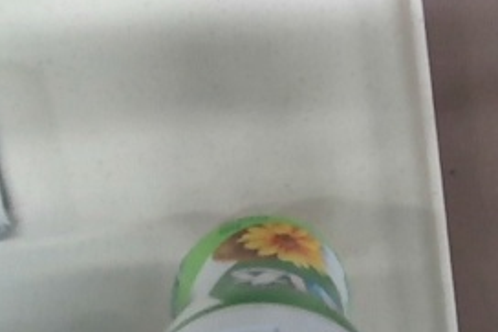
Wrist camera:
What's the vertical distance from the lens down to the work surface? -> Roughly 20.9 centimetres.
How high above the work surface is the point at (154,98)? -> Roughly 0.0 centimetres.
